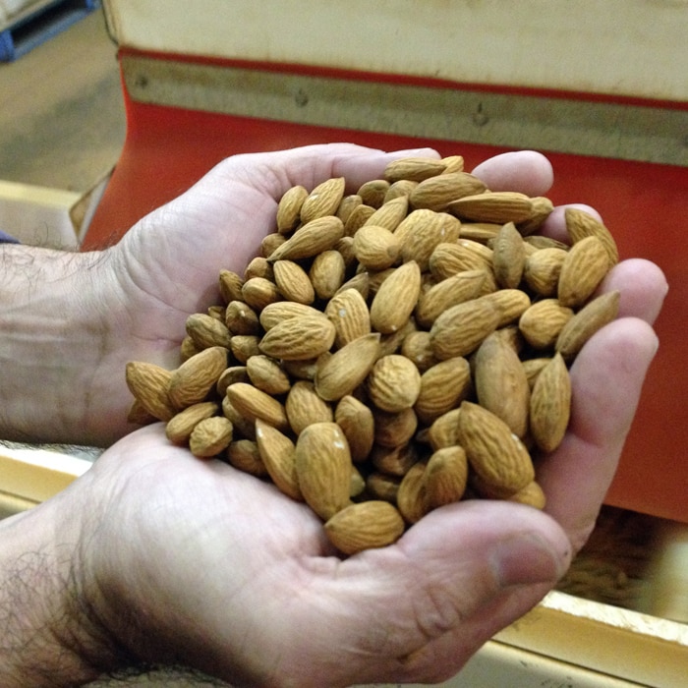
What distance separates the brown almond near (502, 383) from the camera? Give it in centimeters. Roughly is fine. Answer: Approximately 25 centimetres.
